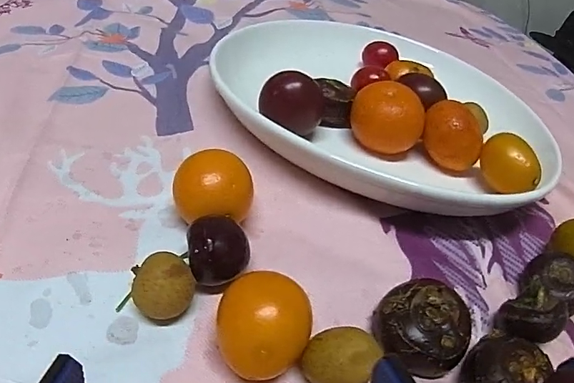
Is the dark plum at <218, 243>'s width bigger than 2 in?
no
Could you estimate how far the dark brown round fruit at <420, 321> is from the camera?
6.2 in
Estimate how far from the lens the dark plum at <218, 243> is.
6.8 in
